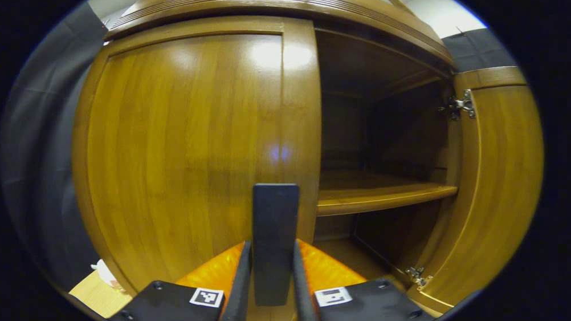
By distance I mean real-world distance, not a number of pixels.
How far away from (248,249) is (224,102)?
132mm

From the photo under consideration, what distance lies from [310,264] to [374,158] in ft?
1.523

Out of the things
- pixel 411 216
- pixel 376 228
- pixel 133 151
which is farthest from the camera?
pixel 376 228

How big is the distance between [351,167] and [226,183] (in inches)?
18.52

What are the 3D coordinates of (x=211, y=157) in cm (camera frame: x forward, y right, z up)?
(13.2, -5.7, 0.3)

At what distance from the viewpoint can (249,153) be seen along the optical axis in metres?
0.138

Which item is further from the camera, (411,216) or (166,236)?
(411,216)

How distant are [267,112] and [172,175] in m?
0.097

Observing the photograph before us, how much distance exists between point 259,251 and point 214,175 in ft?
0.243

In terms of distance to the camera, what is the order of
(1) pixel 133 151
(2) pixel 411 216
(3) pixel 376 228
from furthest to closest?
(3) pixel 376 228, (2) pixel 411 216, (1) pixel 133 151

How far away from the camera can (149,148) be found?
4.76 inches

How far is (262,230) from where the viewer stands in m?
0.114

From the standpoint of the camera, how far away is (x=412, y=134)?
0.329 meters

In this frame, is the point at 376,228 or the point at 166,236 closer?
the point at 166,236

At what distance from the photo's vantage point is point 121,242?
0.118 metres

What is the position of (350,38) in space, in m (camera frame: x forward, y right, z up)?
(0.160, 0.083, 0.162)

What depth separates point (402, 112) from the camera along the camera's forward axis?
0.358 m

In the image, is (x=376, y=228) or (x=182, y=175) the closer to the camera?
(x=182, y=175)

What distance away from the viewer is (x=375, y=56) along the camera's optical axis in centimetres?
19.7

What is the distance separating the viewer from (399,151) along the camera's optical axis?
0.382 metres

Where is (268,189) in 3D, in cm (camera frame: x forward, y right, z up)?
(11.6, -1.1, -2.1)

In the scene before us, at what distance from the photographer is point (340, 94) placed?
49.1 centimetres

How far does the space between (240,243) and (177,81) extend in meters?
0.169
